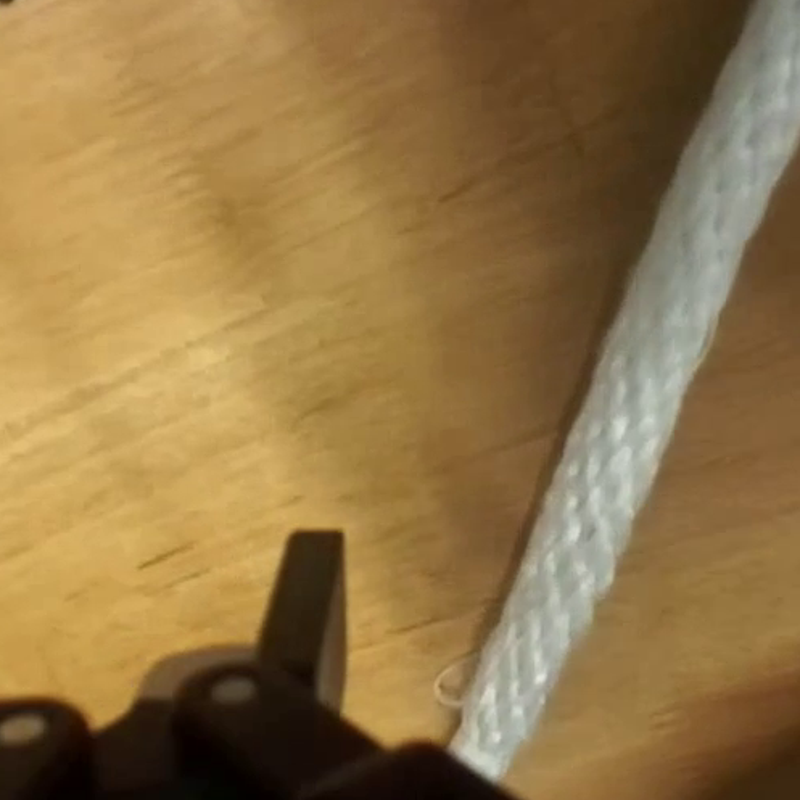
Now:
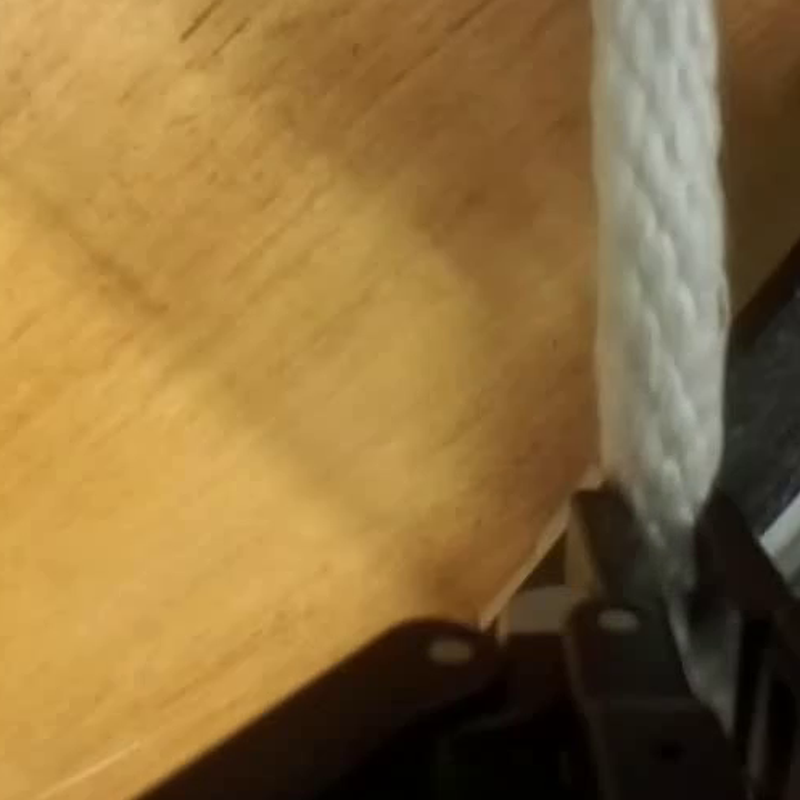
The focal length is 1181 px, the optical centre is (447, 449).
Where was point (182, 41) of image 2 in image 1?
[140, 568]
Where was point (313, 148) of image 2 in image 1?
hidden
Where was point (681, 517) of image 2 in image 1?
moved
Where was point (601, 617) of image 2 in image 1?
on the gripper
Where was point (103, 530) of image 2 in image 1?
out of view
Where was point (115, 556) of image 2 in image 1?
out of view
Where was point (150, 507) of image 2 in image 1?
out of view
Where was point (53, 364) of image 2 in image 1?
out of view
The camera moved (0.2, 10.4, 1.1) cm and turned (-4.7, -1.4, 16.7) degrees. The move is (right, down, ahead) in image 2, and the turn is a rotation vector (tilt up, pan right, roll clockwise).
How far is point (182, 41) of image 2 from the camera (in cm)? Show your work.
Match in image 1: (140, 568)
Lens distortion: small
Corrected for the turn = (140, 568) rotated by (4.7, 1.4, -16.7) degrees = (205, 549)
Shift in y = 549 - 41 = 508 px
Pixels from centre = 549 - 449 = 100 px
Depth = (focal length * move down - pixels from centre * move ahead) / shift = (1181 * 10.4 - 100 * 1.1) / 508 = (12282.4 - 110) / 508 = 12172.4 / 508 = 24.0 cm
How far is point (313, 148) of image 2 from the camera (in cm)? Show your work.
Match in image 1: hidden, so can't triangulate
Estimated depth ≈ 25.0 cm
